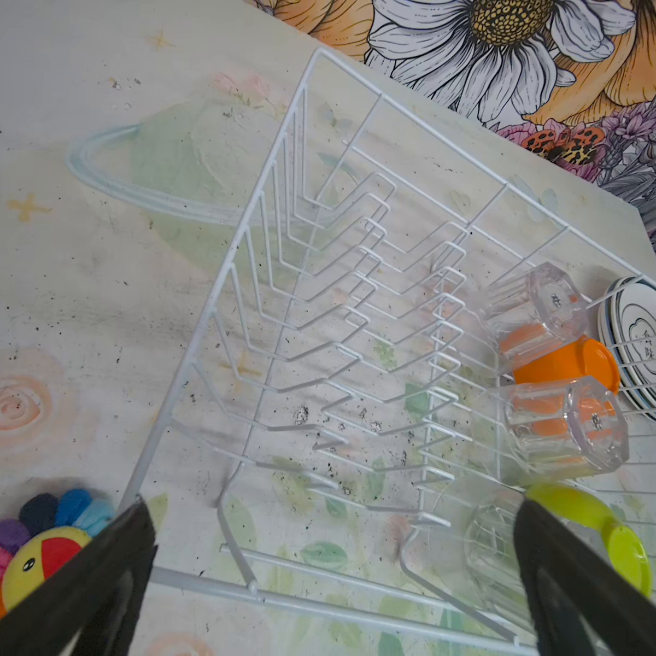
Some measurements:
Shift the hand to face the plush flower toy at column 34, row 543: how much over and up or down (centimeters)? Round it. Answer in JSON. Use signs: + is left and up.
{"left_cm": 15, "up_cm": -10}
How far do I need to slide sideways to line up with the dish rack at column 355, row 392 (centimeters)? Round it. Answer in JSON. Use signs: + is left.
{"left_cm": -2}
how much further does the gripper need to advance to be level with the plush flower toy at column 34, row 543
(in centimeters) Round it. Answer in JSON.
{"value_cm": 6}
